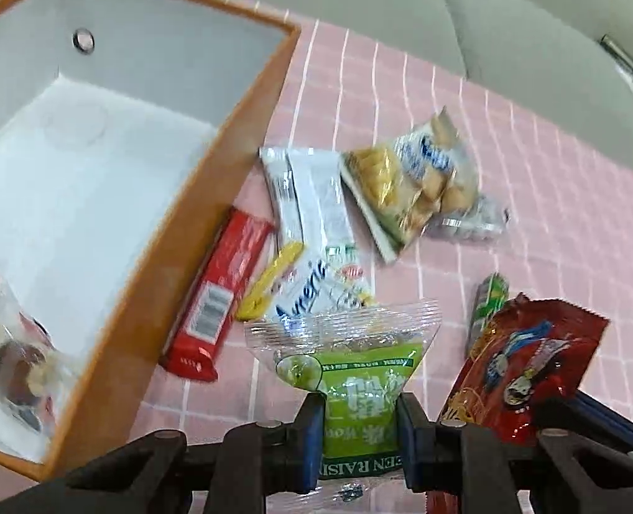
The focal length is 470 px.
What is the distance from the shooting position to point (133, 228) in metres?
0.293

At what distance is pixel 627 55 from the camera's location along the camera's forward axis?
954 millimetres

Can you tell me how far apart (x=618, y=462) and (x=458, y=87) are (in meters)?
0.541

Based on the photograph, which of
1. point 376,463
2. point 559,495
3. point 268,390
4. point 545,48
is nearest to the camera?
point 559,495

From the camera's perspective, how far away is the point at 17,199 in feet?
0.909

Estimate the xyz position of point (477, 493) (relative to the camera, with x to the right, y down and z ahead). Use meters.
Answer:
(0.026, 0.039, 0.067)

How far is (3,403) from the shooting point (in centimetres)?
18.8

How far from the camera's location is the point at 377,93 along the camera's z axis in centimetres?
46.6

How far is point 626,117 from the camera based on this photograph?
2.384 feet

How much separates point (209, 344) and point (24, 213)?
0.165m

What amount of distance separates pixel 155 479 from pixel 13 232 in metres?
0.264

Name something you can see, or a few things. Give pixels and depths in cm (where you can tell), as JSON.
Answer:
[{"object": "red bar", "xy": [217, 296], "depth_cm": 26.9}, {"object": "green tube-shaped sweet roll", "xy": [490, 302]}, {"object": "small clear-topped green raisin packet", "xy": [356, 383]}, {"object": "white sachet", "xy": [311, 197], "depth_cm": 33.5}]

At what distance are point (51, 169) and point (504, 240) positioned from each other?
1.253 feet

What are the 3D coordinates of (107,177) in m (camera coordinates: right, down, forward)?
(-0.151, -0.059, 0.309)

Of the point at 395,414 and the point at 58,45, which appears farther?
the point at 58,45

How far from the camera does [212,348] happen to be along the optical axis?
25.2 cm

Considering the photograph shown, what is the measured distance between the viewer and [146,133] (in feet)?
1.117

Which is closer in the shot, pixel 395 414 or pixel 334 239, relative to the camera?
pixel 395 414
